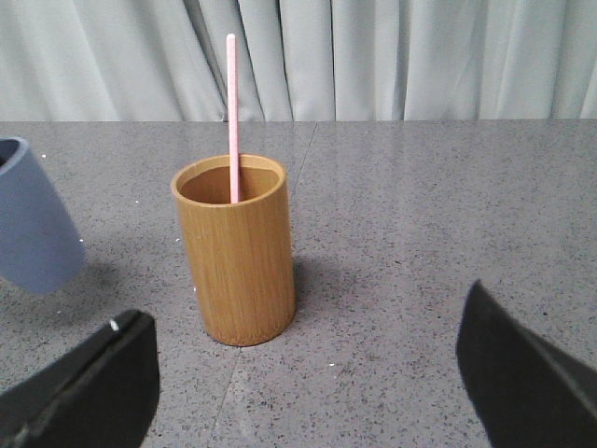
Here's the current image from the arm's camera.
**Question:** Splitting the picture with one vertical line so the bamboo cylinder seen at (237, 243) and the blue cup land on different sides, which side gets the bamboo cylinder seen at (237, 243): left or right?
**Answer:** right

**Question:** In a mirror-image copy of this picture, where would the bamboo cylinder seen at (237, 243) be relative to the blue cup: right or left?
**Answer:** left

